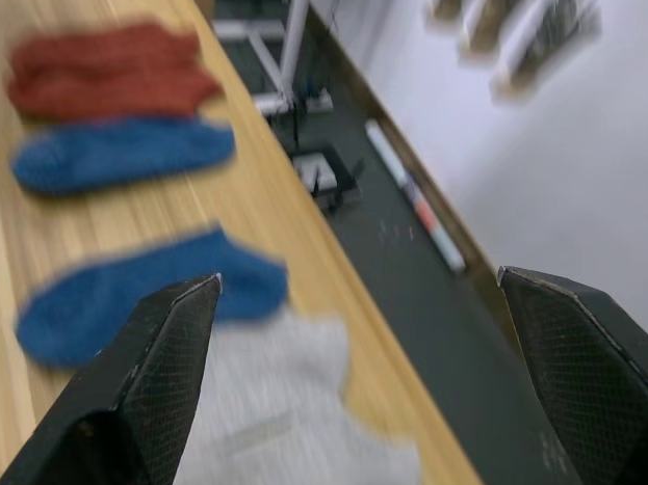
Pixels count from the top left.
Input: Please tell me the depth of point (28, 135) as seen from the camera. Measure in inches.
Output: 14.5
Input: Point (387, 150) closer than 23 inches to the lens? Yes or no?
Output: No
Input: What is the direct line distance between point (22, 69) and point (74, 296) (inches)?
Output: 10.1
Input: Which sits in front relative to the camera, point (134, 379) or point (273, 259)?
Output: point (134, 379)
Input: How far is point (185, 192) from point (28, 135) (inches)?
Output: 6.0
